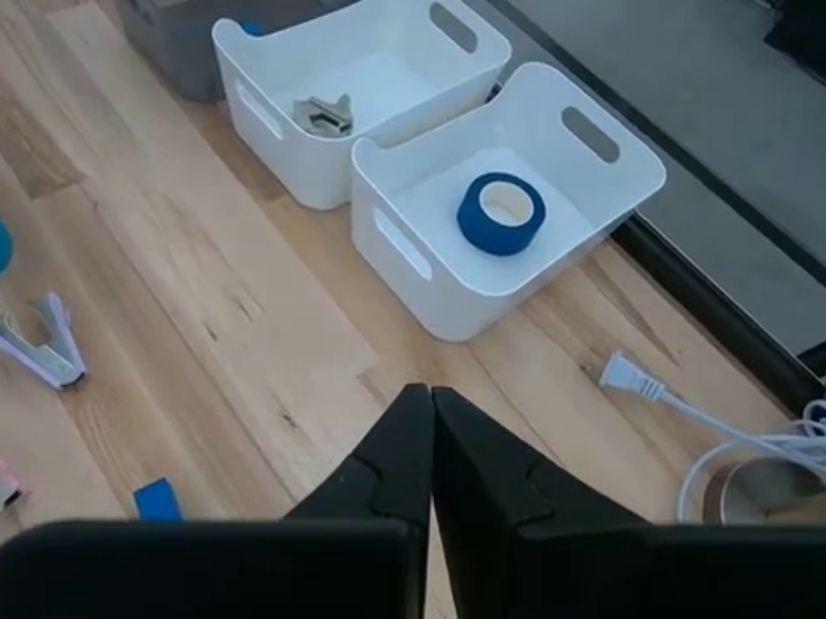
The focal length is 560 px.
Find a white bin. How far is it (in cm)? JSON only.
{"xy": [374, 52], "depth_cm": 50.4}
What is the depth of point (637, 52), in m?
2.076
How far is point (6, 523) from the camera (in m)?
0.291
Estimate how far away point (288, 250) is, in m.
0.402
